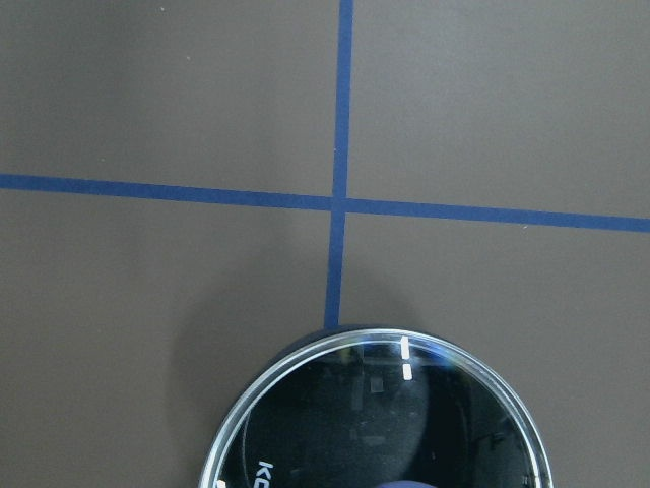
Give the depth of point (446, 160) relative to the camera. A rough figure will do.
About 13 inches.

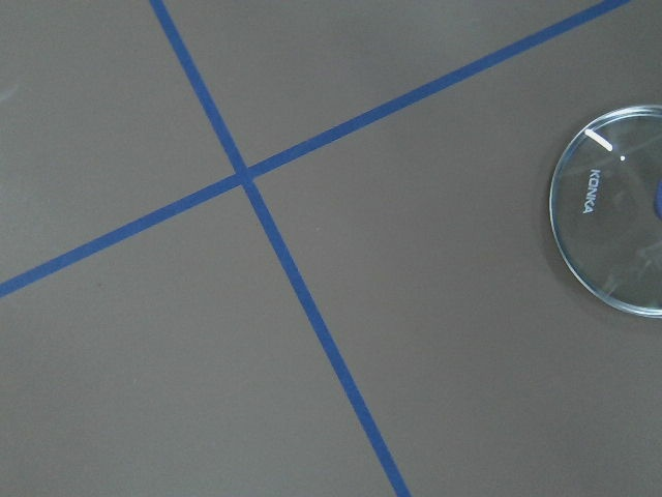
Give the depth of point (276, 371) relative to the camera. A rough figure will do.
About 15 inches.

